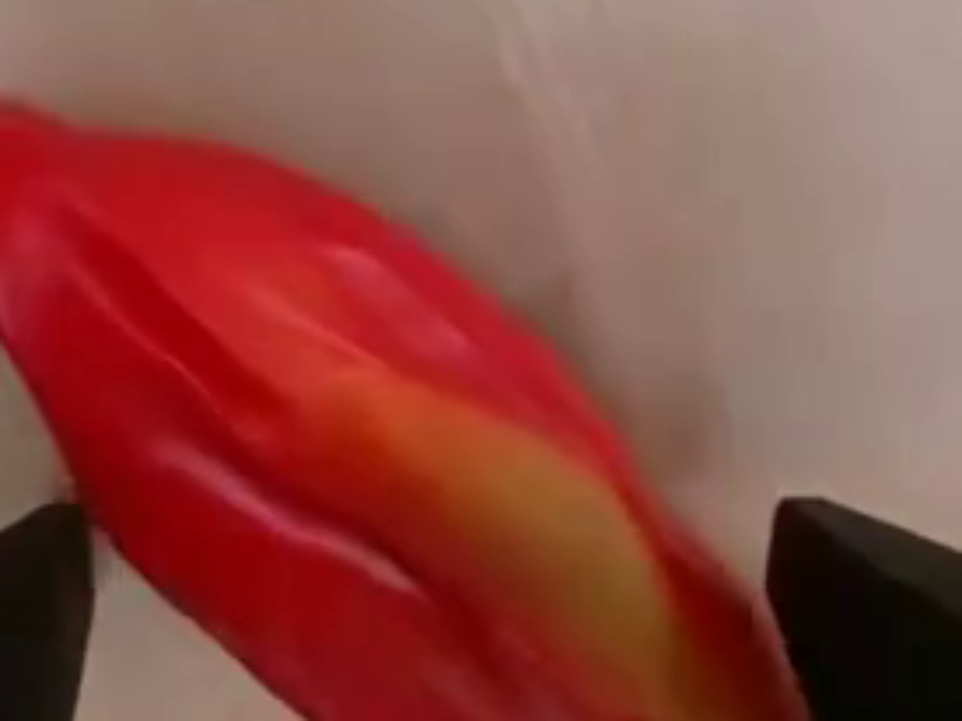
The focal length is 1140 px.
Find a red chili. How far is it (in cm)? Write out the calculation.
Position in the image: (386, 537)
Edges: (305, 716), (585, 389)
Span in the image = sqrt((585 - 305)^2 + (716 - 389)^2) = 430 px
True span ≈ 3.7 cm
Distance from the camera = focal length * true span / span in the image = 1140 * 3.7 / 430 = 9.8 cm
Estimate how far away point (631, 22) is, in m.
0.093
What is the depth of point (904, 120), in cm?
10.0
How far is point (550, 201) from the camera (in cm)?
9.8
